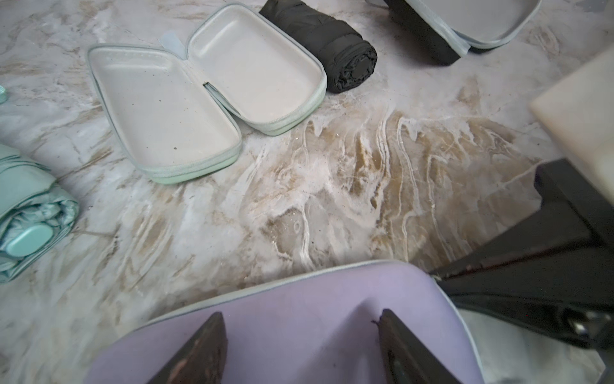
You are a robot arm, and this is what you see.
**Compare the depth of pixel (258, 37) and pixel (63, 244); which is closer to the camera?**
pixel (63, 244)

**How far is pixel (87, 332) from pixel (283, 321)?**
13.0 centimeters

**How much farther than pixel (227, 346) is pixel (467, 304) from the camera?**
2.3 centimeters

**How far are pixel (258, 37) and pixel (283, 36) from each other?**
3.4 centimeters

